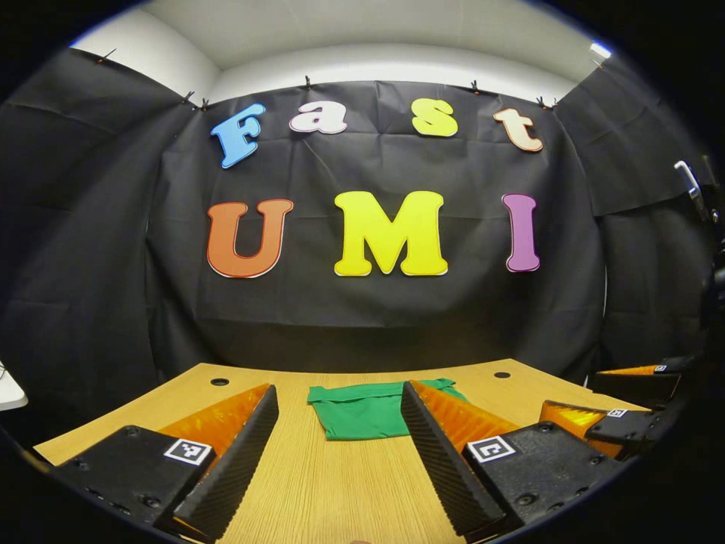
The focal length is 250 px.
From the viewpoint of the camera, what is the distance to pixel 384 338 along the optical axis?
742 mm

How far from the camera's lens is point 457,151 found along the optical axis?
2.594 feet

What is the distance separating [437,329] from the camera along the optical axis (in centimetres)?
76.6

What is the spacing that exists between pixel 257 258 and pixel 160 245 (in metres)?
0.417

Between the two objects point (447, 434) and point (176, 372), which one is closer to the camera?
point (447, 434)

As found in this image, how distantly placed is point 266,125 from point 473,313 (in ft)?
3.728

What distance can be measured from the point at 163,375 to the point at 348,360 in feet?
2.520

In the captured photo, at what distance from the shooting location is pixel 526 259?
0.733 meters

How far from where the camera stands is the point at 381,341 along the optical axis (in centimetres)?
74.1

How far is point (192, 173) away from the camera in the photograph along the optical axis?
704 mm

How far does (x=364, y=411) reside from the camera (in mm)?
455

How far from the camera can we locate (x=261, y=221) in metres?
0.747

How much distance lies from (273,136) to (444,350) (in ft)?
3.628

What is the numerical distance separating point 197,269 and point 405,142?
36.00 inches

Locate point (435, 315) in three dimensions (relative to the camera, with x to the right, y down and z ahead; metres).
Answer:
(0.238, 0.159, 0.750)

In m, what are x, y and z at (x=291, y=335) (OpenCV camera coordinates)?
(-0.220, 0.226, 0.715)

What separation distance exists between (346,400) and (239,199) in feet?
2.588

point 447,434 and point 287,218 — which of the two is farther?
point 287,218

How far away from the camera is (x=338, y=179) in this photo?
75.4 centimetres

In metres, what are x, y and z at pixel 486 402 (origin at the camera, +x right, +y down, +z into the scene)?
(0.314, 0.359, 0.458)
